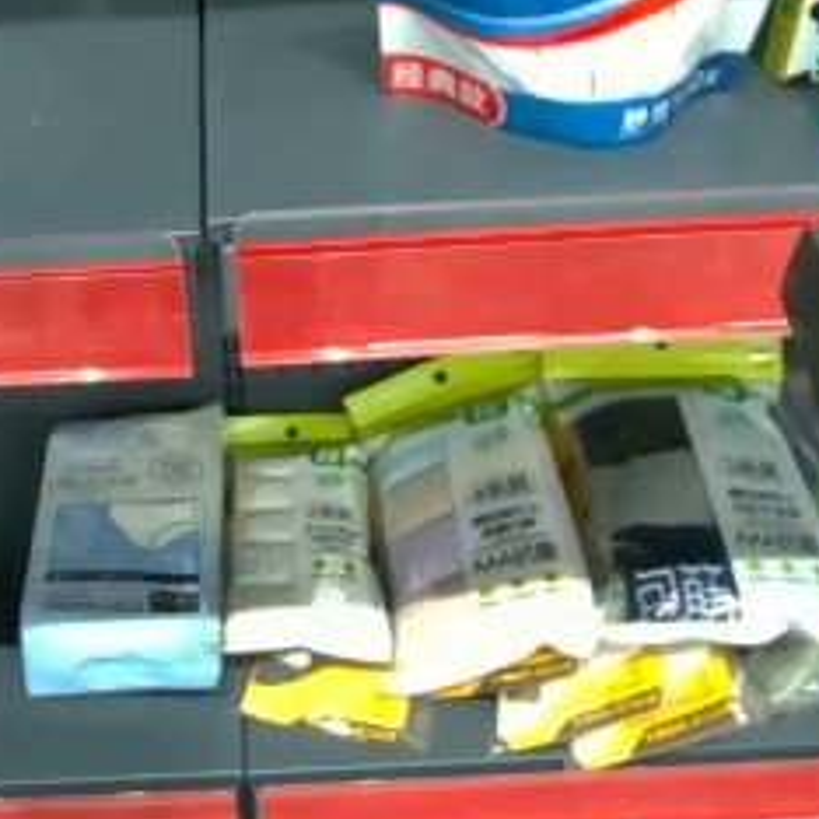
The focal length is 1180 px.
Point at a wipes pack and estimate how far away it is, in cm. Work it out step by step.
Pixel: (120, 589)
Endpoints: (122, 421), (122, 691)
Span in the image = 691 - 421 = 270 px
Real span ~ 17.8 cm
Depth = focal length * real span / span in the image = 1180 * 17.8 / 270 = 77.8 cm
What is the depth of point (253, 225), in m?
0.369
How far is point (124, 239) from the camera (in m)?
0.370
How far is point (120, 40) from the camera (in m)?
0.467
